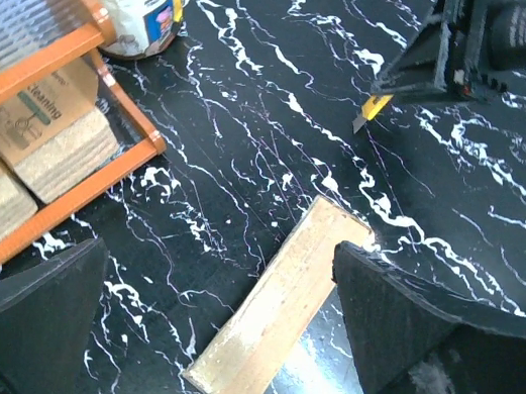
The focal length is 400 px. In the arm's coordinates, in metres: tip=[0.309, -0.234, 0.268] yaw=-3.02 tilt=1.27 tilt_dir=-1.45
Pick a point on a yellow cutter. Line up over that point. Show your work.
Yellow cutter: pixel (375, 103)
Where the gripper would land: (214, 321)
Error right in the image ~ 0.172 m
Error up in the image ~ 0.226 m
Image right, in the arm's axes = (cos(yaw), sin(yaw)) = (cos(-3.02), sin(-3.02)) = (-0.993, -0.121)
Image up, in the arm's axes = (-sin(yaw), cos(yaw)) = (0.121, -0.993)
Move = error right * image right + error up * image up = 0.172 * (-0.993, -0.121) + 0.226 * (0.121, -0.993) = (-0.143, -0.245) m
Goal = tip + move = (0.309, -0.234) + (-0.143, -0.245) = (0.166, -0.479) m
Length of the move = sqrt((-0.143)**2 + (-0.245)**2) = 0.284 m
Lined up before the move (within 0.02 m)? 0.284 >= 0.02, so no
